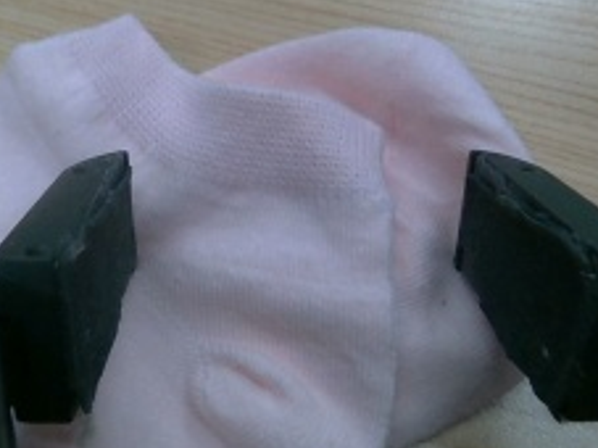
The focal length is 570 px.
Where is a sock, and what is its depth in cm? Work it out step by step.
Pixel: (385, 72)
Endpoints: (328, 35), (500, 391)
Span in the image = √((500 - 328)² + (391 - 35)²) = 395 px
Physical span ≈ 6.7 cm
Depth = focal length · physical span / span in the image = 570 · 6.7 / 395 = 9.7 cm
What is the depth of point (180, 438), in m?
0.082
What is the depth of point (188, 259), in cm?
9.1
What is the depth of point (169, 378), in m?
0.086
